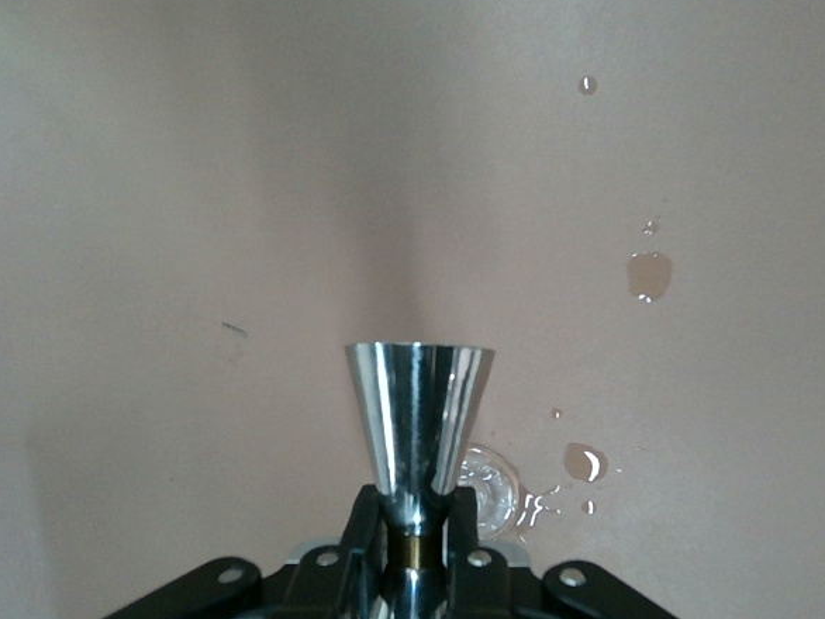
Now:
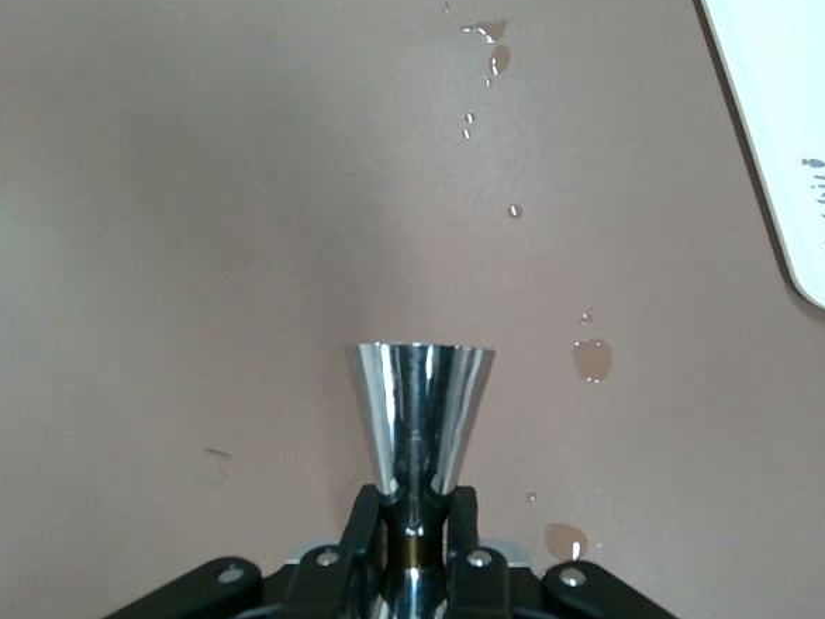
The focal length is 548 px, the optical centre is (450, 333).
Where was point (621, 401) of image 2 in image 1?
[673, 326]
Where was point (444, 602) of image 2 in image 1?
moved
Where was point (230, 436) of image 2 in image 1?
[247, 313]
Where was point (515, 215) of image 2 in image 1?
[587, 90]
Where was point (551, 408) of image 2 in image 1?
[592, 324]
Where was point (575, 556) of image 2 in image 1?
[592, 477]
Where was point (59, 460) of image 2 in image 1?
[77, 316]
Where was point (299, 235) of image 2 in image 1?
[329, 91]
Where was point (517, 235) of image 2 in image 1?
[585, 116]
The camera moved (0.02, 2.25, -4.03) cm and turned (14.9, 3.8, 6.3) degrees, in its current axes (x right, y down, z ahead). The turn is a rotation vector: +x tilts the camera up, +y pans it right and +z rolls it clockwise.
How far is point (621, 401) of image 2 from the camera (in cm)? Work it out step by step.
Same point in image 1: (673, 326)
Lens distortion: small
Without the rotation = (673, 326) rotated by (-14.9, -3.8, -6.3) degrees = (642, 447)
Parallax in y = 447 - 401 = 46 px
Pixels from centre = 447 - 333 = 114 px
Depth = (focal length × move down - pixels from centre × move ahead) / parallax = (548 × 2.25 - 114 × (-4.03)) / 46 = (1233 - (-459.42)) / 46 = 1692.42 / 46 = 36.8 cm
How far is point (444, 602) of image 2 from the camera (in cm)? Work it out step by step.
Same point in image 1: it moved, so can't triangulate
Depth ≈ 13.1 cm
